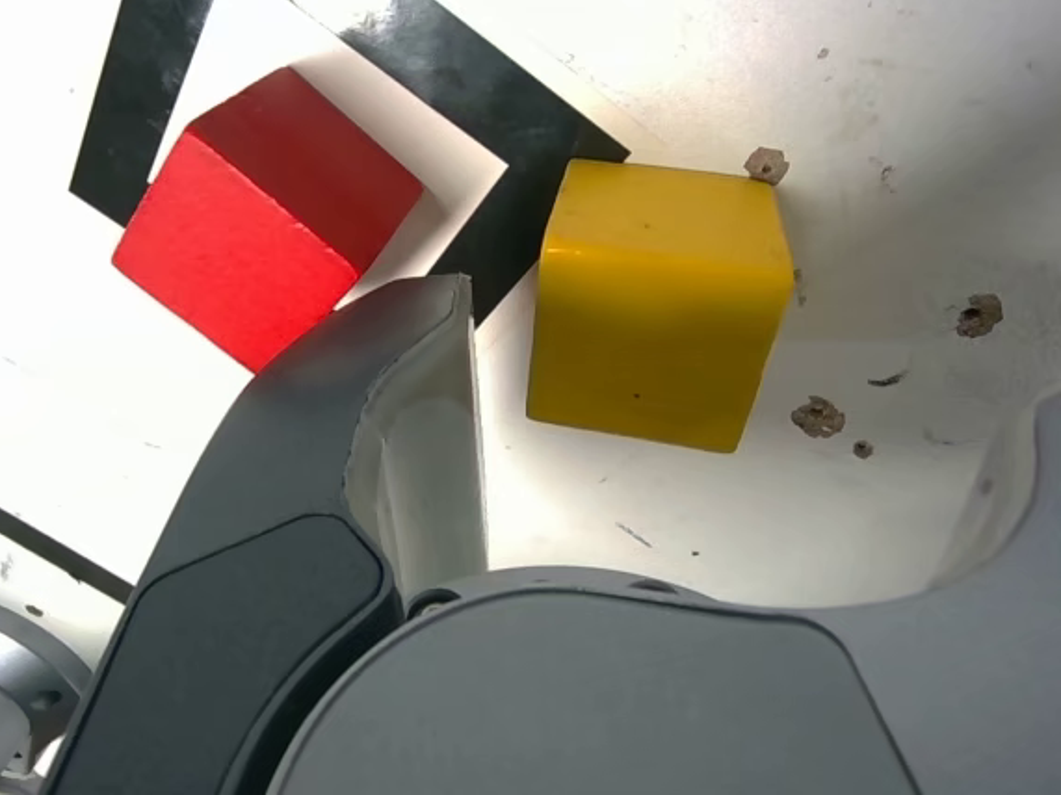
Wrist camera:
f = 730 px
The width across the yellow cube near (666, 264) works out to 3.9 cm.
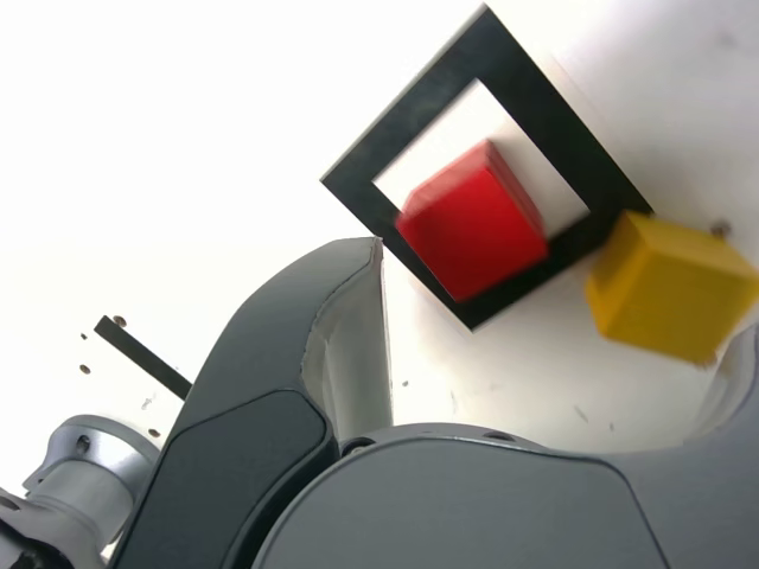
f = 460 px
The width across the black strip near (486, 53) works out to 10.5 cm.
